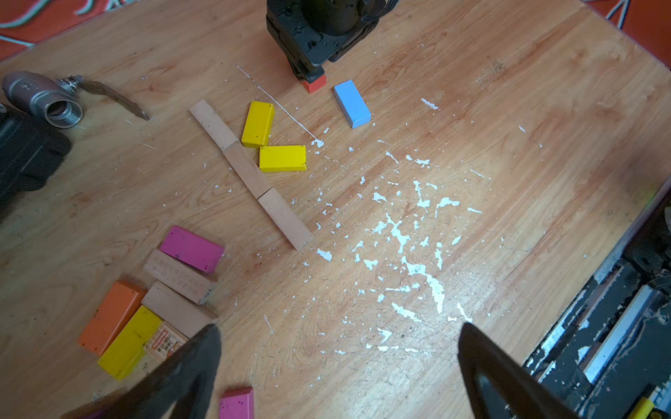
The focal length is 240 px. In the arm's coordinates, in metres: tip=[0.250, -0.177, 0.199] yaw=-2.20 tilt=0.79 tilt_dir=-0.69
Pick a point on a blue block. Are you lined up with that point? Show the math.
Blue block: pixel (350, 101)
Where the gripper would land if lowered vertically: (330, 302)
Offset right in the image: about 0.025 m
Offset up in the image: about 0.244 m
Image right, in the arm's axes = (cos(yaw), sin(yaw)) = (cos(-2.20), sin(-2.20)) = (-0.589, -0.808)
Image up, in the arm's axes = (-sin(yaw), cos(yaw)) = (0.808, -0.589)
Move = offset right * image right + offset up * image up = 0.025 * (-0.589, -0.808) + 0.244 * (0.808, -0.589) = (0.182, -0.164) m
Goal = tip + move = (0.250, -0.177) + (0.182, -0.164) = (0.432, -0.341) m
Distance to move = sqrt(0.182^2 + (-0.164)^2) = 0.245 m
Lined up (within 0.02 m)? 0.245 >= 0.02, so no
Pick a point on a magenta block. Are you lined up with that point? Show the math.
Magenta block: pixel (185, 246)
Where the gripper would land if lowered vertically: (330, 302)
Offset right in the image: about -0.164 m
Offset up in the image: about 0.057 m
Image right, in the arm's axes = (cos(yaw), sin(yaw)) = (cos(-2.20), sin(-2.20)) = (-0.589, -0.808)
Image up, in the arm's axes = (-sin(yaw), cos(yaw)) = (0.808, -0.589)
Move = offset right * image right + offset up * image up = -0.164 * (-0.589, -0.808) + 0.057 * (0.808, -0.589) = (0.143, 0.099) m
Goal = tip + move = (0.250, -0.177) + (0.143, 0.099) = (0.393, -0.078) m
Distance to move = sqrt(0.143^2 + 0.099^2) = 0.174 m
Lined up (within 0.02 m)? 0.174 >= 0.02, so no
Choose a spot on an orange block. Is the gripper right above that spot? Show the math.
Orange block: pixel (122, 301)
Where the gripper would land if lowered vertically: (330, 302)
Offset right in the image: about -0.218 m
Offset up in the image: about 0.004 m
Image right, in the arm's axes = (cos(yaw), sin(yaw)) = (cos(-2.20), sin(-2.20)) = (-0.589, -0.808)
Image up, in the arm's axes = (-sin(yaw), cos(yaw)) = (0.808, -0.589)
Move = offset right * image right + offset up * image up = -0.218 * (-0.589, -0.808) + 0.004 * (0.808, -0.589) = (0.132, 0.174) m
Goal = tip + move = (0.250, -0.177) + (0.132, 0.174) = (0.382, -0.003) m
Distance to move = sqrt(0.132^2 + 0.174^2) = 0.218 m
Lined up (within 0.02 m)? 0.218 >= 0.02, so no
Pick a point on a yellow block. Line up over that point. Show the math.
Yellow block: pixel (124, 352)
Where the gripper would land if lowered vertically: (330, 302)
Offset right in the image: about -0.205 m
Offset up in the image: about -0.041 m
Image right, in the arm's axes = (cos(yaw), sin(yaw)) = (cos(-2.20), sin(-2.20)) = (-0.589, -0.808)
Image up, in the arm's axes = (-sin(yaw), cos(yaw)) = (0.808, -0.589)
Move = offset right * image right + offset up * image up = -0.205 * (-0.589, -0.808) + (-0.041) * (0.808, -0.589) = (0.088, 0.190) m
Goal = tip + move = (0.250, -0.177) + (0.088, 0.190) = (0.338, 0.013) m
Distance to move = sqrt(0.088^2 + 0.190^2) = 0.209 m
Already lined up (within 0.02 m)? 0.209 >= 0.02, so no
